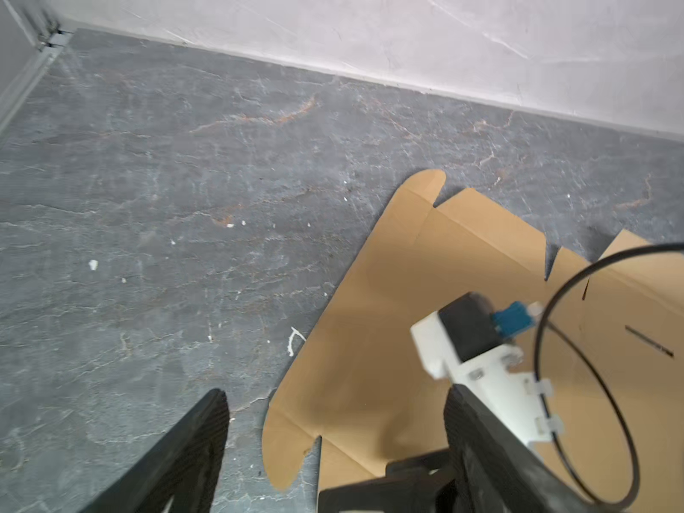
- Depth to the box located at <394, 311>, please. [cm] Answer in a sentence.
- In this image, the depth of the box located at <394, 311> is roughly 31.0 centimetres.
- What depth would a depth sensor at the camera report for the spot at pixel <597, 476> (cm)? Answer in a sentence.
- The range from the camera to the spot at pixel <597, 476> is 28.3 centimetres.
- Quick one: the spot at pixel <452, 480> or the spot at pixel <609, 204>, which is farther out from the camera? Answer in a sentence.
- Of the spot at pixel <609, 204> and the spot at pixel <452, 480>, the more distant from the viewpoint is the spot at pixel <609, 204>.
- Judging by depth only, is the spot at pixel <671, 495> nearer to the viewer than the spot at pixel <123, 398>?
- No.
